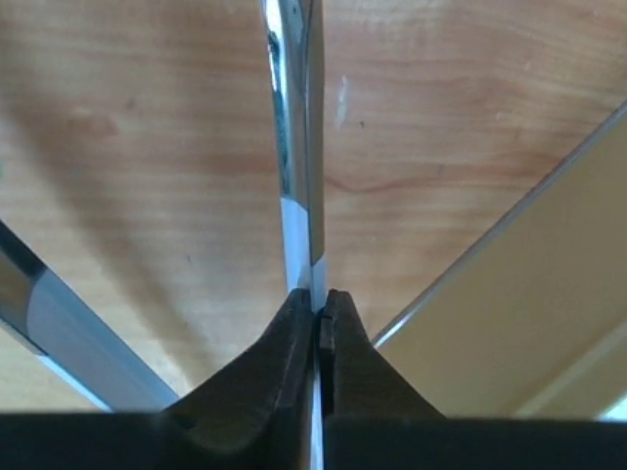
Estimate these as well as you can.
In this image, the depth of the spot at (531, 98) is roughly 148 millimetres.
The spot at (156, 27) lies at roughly 118 millimetres from the camera.
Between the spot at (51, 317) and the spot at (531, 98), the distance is 123 millimetres.
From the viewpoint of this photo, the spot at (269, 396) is 86 millimetres away.
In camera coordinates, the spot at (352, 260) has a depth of 166 millimetres.
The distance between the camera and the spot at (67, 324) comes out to 153 millimetres.
